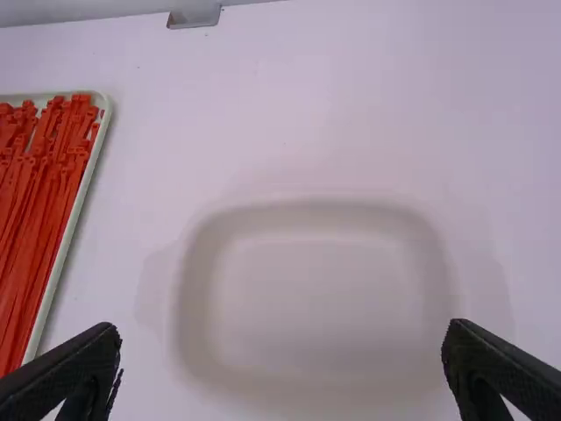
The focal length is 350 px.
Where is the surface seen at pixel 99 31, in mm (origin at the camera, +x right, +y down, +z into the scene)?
(-227, -229, 425)

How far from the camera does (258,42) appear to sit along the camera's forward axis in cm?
37.4

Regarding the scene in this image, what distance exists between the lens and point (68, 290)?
0.293m

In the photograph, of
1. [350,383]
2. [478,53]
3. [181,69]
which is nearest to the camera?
[350,383]

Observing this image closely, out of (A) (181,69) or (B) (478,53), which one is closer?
(B) (478,53)

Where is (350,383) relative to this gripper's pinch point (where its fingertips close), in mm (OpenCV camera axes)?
(45, 78, 134)

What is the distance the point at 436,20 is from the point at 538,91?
0.403ft

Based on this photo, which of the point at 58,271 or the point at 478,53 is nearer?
the point at 58,271

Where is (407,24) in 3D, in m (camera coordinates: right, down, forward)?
(0.129, -0.197, 0.352)

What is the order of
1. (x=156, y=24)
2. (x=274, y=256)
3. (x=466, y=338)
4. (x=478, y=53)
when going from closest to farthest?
1. (x=466, y=338)
2. (x=274, y=256)
3. (x=478, y=53)
4. (x=156, y=24)

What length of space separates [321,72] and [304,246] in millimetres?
183

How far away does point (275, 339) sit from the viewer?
249 mm

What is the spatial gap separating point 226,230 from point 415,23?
0.288 meters

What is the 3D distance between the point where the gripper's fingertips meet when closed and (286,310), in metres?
0.166

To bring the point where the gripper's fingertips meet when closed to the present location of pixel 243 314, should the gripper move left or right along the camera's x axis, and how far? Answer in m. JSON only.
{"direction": "left", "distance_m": 0.030}

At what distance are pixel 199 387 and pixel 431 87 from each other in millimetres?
313

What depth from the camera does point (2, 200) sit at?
1.067ft

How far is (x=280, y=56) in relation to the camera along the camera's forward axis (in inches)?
14.21

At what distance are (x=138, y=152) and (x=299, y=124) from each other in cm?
16.0

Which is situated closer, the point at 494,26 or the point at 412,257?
the point at 412,257

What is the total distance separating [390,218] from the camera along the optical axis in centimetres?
25.2

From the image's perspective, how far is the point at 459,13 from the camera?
346mm

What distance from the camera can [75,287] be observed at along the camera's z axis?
0.293 metres

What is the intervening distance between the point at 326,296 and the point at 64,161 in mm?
279

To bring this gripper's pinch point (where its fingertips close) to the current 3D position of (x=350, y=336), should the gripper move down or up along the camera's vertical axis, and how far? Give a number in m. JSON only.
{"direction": "down", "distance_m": 0.051}

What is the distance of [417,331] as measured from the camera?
234 mm

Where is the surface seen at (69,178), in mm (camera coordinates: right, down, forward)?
(-200, -34, 322)
